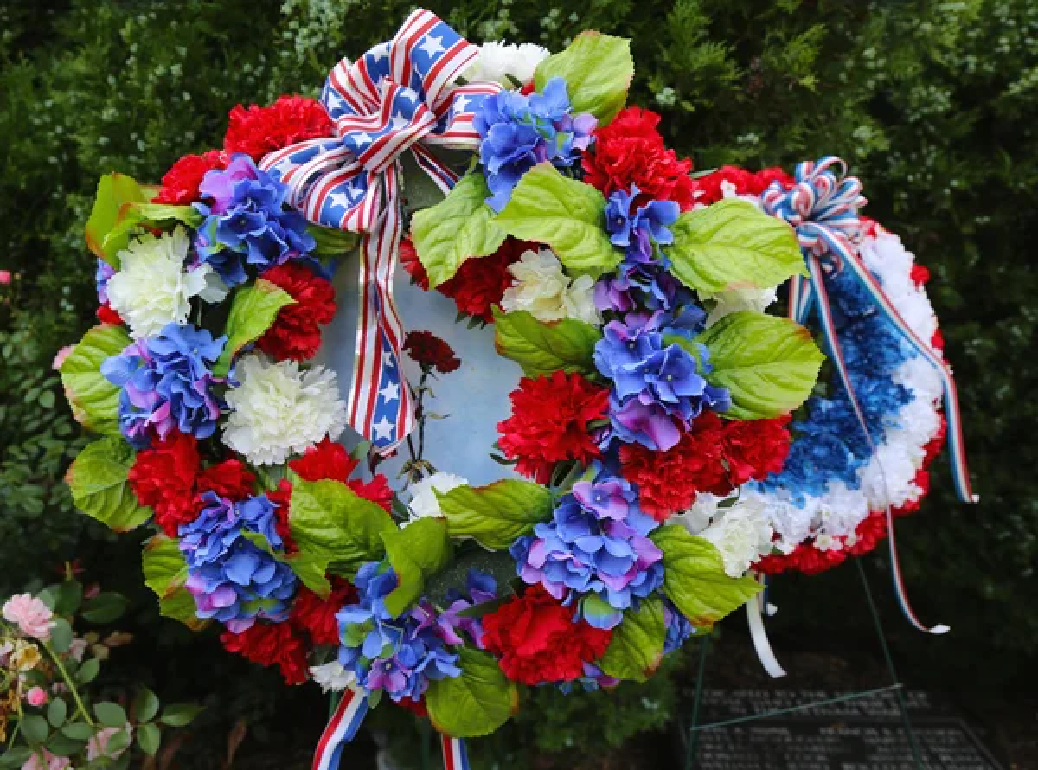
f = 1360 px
the ribbon tail at column 864, row 424 longest visible dimension	35.3 cm
the white carnation at column 281, row 410_width	8.2 cm
nearest to cam (the red flower cluster at column 704, row 462|the ribbon tail at column 864, row 424)	the red flower cluster
direct distance the red flower cluster at column 704, row 462–the patriotic ribbon bow at column 838, row 251	37.2 cm
required jaw opening for the red carnation at column 542, row 639	8.5 cm
the patriotic ribbon bow at column 838, row 251 overall length	43.9 cm
further back: the blue flower cluster at column 594, row 551 or the patriotic ribbon bow at column 838, row 251	the patriotic ribbon bow
the blue flower cluster at column 594, row 551 measured width	9.1 cm
